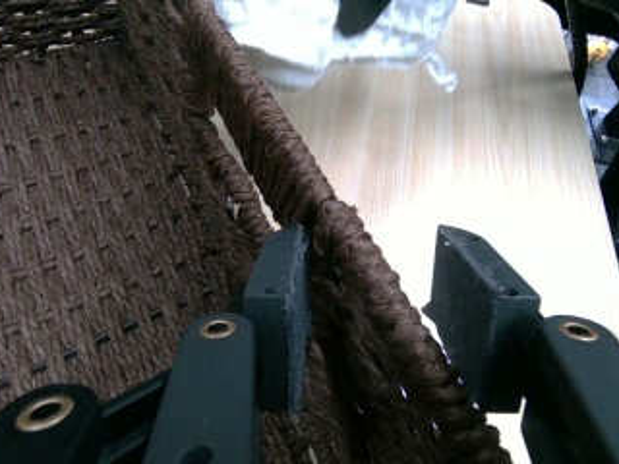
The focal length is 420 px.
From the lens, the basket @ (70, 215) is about 21.7 cm away.
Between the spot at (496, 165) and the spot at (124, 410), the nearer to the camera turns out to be the spot at (124, 410).
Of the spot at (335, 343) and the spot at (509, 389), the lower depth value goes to the spot at (509, 389).
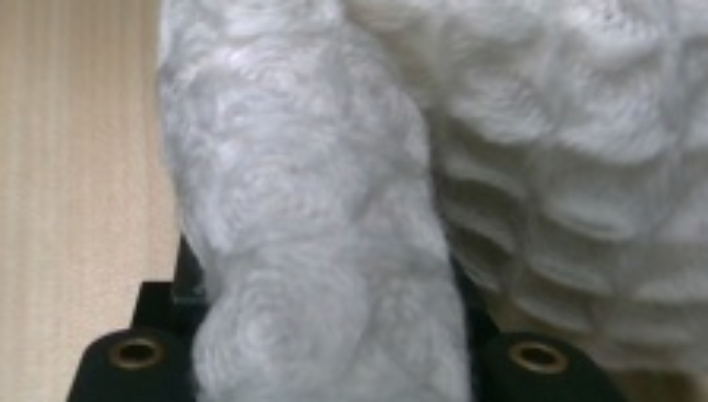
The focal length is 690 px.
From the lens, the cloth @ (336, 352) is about 6.4 cm away.
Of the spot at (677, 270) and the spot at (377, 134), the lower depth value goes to the spot at (377, 134).
